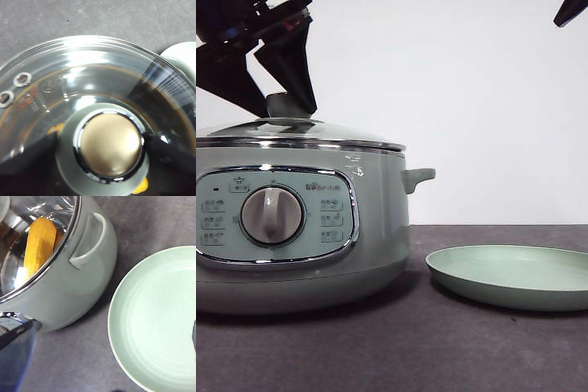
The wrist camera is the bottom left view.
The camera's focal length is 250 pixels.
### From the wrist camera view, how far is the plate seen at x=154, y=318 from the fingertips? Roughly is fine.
23 cm.

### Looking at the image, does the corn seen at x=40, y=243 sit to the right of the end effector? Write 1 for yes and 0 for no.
0

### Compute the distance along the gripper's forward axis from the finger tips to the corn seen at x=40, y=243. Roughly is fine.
About 27 cm along the axis.

